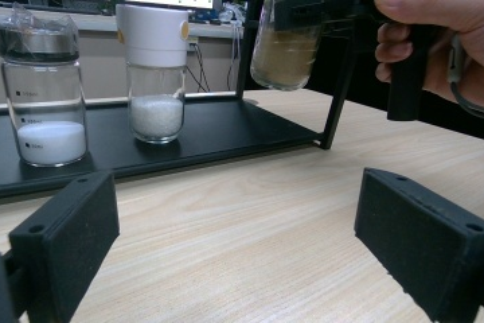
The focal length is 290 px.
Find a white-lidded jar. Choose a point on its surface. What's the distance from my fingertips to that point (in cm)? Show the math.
Where the fingertips would meet: pixel (238, 180), depth ≈ 11.4 cm
White-lidded jar: pixel (151, 27), depth ≈ 25.1 cm
Ahead = object depth - fingertip depth = 25.1 - 11.4 = 13.7 cm
Right of the fingertips ≈ -6.3 cm
Down from the fingertips ≈ -12.3 cm
Straight-line distance = √(ahead² + right² + down²) = √(13.7² + (-6.3)² + (-12.3)²) = 19.5 cm
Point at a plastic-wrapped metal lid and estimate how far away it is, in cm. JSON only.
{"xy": [34, 39], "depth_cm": 20.4}
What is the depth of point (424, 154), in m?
0.384
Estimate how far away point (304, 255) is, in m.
0.192
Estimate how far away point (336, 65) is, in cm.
131.4
